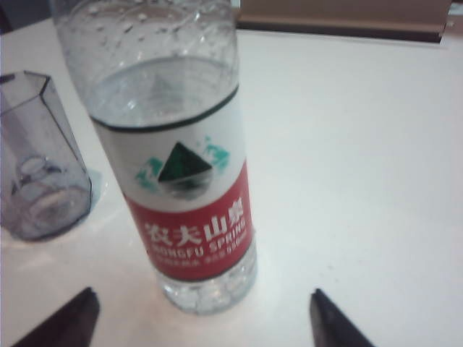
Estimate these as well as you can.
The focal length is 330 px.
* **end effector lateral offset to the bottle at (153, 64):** 1.7 cm to the left
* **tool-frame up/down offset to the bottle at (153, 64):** 5.7 cm up
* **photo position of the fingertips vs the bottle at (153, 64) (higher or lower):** lower
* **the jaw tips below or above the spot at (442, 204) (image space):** below
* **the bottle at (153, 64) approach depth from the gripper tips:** 4.0 cm
